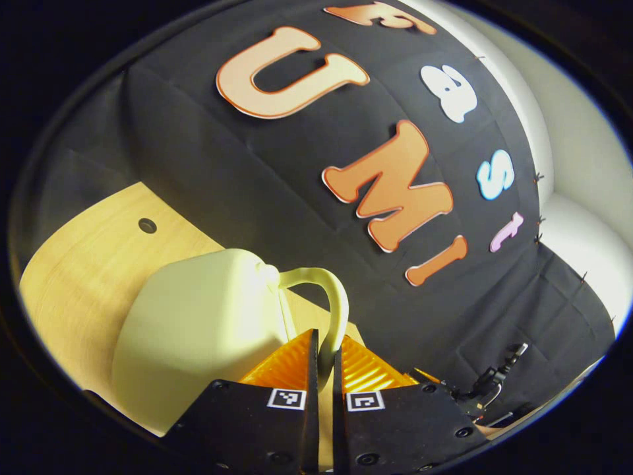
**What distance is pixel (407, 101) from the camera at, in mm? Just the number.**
419

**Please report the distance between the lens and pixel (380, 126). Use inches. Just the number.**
18.2

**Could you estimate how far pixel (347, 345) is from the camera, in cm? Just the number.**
11.7

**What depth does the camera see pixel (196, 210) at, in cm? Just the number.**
55.2

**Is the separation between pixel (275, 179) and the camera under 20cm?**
No

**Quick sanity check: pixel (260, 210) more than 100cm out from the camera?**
No

